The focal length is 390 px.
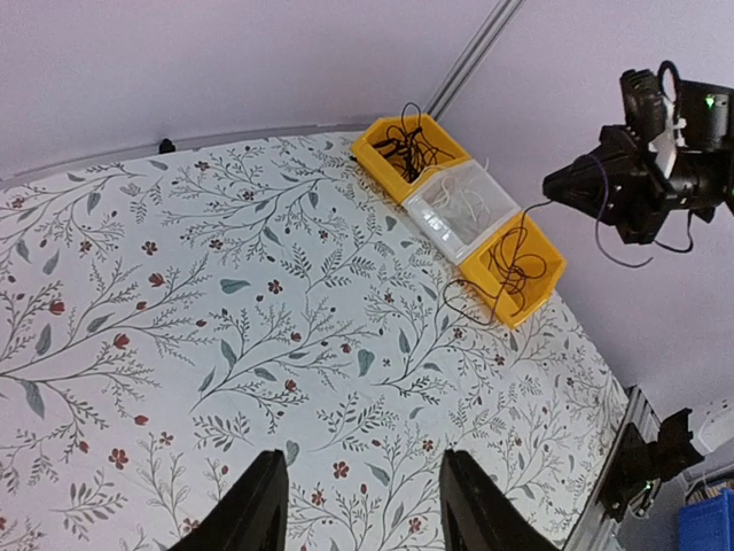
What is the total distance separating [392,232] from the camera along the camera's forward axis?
0.551 m

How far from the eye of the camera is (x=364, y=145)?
0.567 metres

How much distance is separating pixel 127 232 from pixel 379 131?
1.281 feet

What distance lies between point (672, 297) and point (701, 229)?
139mm

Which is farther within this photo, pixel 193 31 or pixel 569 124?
pixel 569 124

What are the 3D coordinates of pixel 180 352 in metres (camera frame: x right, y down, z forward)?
(-0.167, 0.076, 0.326)

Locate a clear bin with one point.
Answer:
[459, 207]

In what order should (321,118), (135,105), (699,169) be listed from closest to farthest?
(699,169)
(135,105)
(321,118)

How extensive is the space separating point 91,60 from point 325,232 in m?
0.352

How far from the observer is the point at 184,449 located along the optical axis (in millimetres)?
280

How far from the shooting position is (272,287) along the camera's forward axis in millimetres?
412

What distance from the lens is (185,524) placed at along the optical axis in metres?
0.244

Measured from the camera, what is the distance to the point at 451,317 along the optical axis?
509mm

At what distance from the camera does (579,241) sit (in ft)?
2.213

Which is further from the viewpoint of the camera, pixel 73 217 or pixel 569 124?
pixel 569 124

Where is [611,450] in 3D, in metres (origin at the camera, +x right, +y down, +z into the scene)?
(0.410, 0.297, 0.509)

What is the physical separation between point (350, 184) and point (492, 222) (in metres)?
0.225

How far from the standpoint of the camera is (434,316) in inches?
19.51
